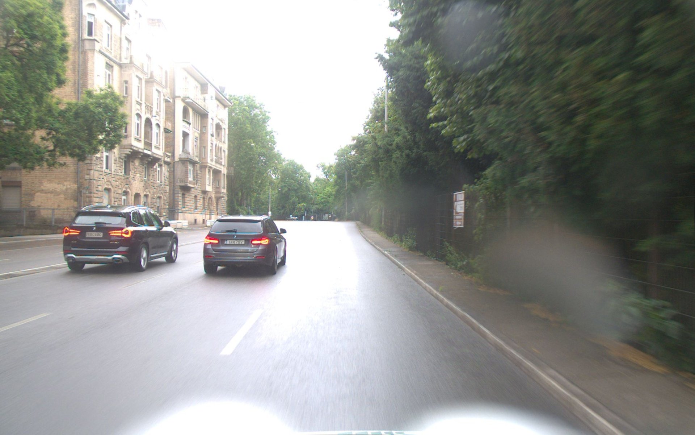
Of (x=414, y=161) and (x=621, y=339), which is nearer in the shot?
(x=621, y=339)

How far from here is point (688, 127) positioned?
150 inches

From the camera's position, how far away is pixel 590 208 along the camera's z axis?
6474 mm

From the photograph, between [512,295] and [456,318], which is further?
[512,295]

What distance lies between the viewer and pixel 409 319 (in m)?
8.66

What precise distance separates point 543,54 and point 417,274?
9.10 meters

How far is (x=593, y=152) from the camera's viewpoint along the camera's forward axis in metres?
4.99

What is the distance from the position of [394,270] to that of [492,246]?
485 cm

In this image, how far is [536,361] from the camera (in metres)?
5.75

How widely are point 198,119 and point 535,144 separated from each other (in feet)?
251

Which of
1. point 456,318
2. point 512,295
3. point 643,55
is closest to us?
point 643,55

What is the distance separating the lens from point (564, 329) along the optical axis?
23.1ft

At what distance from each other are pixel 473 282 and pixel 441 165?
20.3 ft

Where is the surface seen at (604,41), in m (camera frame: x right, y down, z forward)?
(1.88, -1.23, 4.37)

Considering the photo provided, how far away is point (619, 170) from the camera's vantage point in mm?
5138

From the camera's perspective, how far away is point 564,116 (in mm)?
5288

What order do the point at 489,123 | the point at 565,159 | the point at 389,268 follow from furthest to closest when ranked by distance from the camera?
the point at 389,268 > the point at 489,123 > the point at 565,159

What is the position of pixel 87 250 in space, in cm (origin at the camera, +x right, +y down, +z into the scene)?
(-617, 80, 1359)

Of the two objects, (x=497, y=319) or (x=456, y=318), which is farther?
(x=456, y=318)

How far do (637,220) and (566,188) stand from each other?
0.80 meters

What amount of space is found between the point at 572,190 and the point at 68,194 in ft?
154

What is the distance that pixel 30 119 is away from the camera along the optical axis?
29920 millimetres

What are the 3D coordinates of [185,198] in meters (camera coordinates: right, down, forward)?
(-20.67, -1.86, 72.15)
